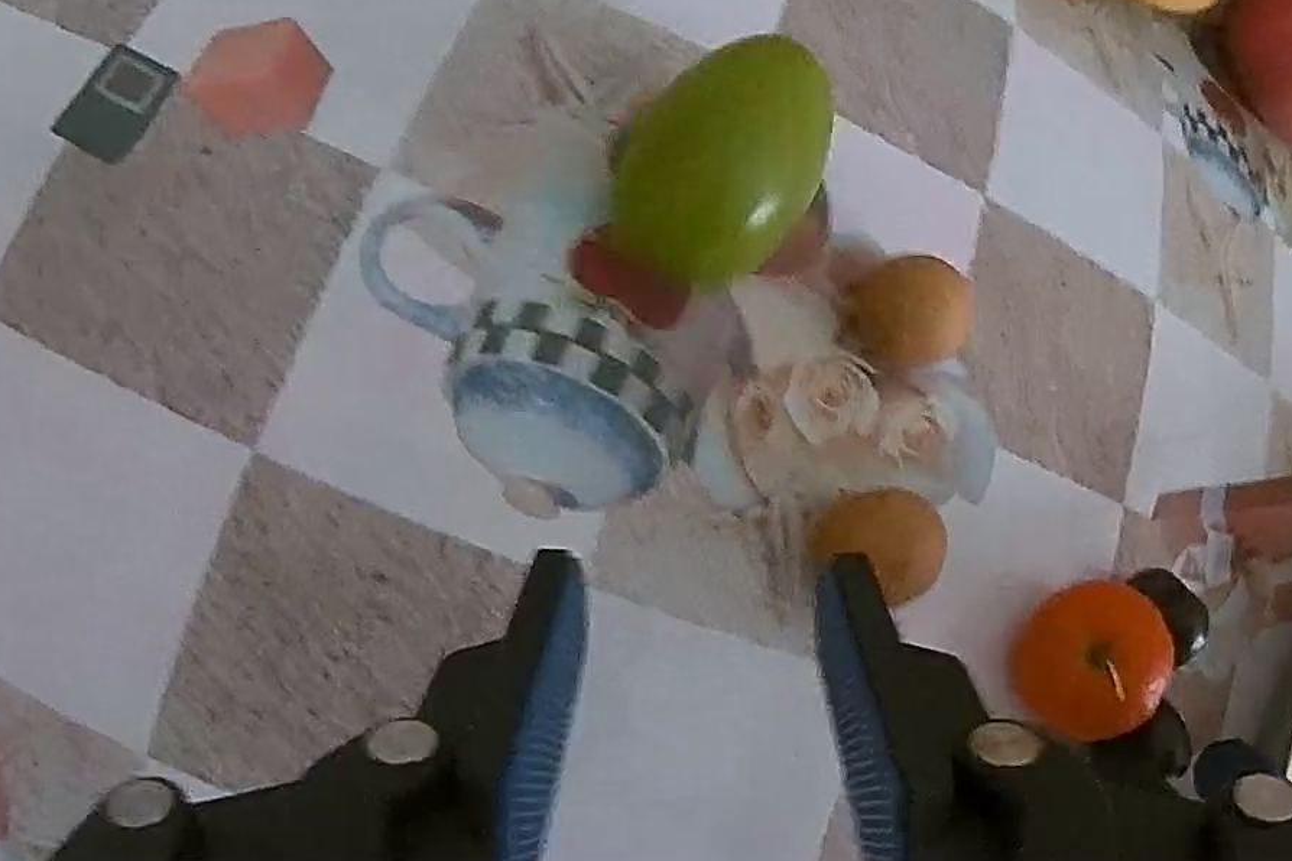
Q: Treated as a south-up map, would the green fruit at x=729, y=155 lie to the south of the orange at x=1090, y=650?
A: Yes.
Q: Sorting the brown fruit at x=889, y=526 and the green fruit at x=729, y=155 by pixel row counted from the top, largest first, which ends up first in the list: the brown fruit at x=889, y=526 or the green fruit at x=729, y=155?
A: The brown fruit.
Q: Taking horizontal pixel position as a number rising toward the right, does the green fruit at x=729, y=155 score higher than the orange at x=1090, y=650?
A: No.
Q: If the goal is to get the brown fruit at x=889, y=526 farther from the photo's vertical midline, should I tap its left or right side?
A: Left.
Q: Tapping the brown fruit at x=889, y=526 on its left edge sends it which way, toward the centre or away from the centre of the image?
A: Away from the centre.
